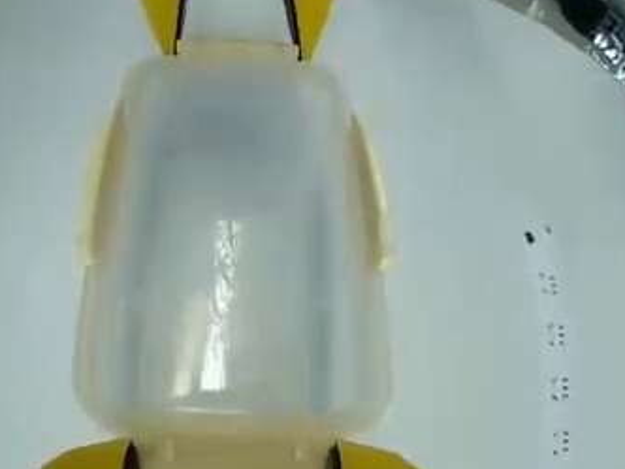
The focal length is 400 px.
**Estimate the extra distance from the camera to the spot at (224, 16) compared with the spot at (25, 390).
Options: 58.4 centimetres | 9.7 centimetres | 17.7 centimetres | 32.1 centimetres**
17.7 centimetres

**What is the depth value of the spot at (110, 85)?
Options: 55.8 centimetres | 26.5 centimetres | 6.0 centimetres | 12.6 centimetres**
26.5 centimetres

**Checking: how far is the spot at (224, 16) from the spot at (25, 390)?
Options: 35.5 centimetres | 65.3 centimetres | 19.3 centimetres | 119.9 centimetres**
35.5 centimetres

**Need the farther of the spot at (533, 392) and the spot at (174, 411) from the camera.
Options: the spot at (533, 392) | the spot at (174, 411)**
the spot at (533, 392)

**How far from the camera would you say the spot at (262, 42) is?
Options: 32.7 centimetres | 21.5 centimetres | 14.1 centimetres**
32.7 centimetres

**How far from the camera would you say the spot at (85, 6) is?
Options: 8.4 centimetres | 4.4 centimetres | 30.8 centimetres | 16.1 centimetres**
30.8 centimetres

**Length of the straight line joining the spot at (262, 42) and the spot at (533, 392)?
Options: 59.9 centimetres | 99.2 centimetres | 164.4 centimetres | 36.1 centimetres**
36.1 centimetres

